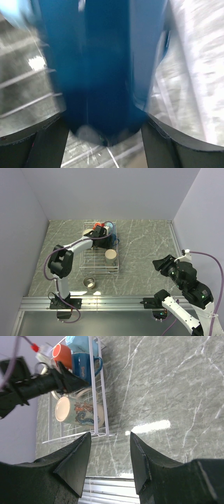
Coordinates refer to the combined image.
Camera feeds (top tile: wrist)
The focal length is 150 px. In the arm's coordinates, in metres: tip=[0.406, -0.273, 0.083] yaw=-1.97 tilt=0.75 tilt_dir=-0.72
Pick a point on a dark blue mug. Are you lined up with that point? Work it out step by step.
Dark blue mug: pixel (100, 58)
Where the gripper would land if lowered vertically: (105, 112)
Offset right in the image ≈ -0.012 m
Offset up in the image ≈ 0.050 m
Image right, in the arm's axes = (cos(yaw), sin(yaw)) = (cos(-1.97), sin(-1.97)) = (-0.389, -0.921)
Image up, in the arm's axes = (-sin(yaw), cos(yaw)) = (0.921, -0.389)
Move = offset right · image right + offset up · image up = -0.012 · (-0.389, -0.921) + 0.050 · (0.921, -0.389) = (0.051, -0.008) m
Goal = tip + move = (0.406, -0.273) + (0.051, -0.008) = (0.457, -0.281) m
Distance to move = √(0.051² + (-0.008)²) = 0.052 m
Lined up (within 0.02 m)? 0.052 ≥ 0.02, so no
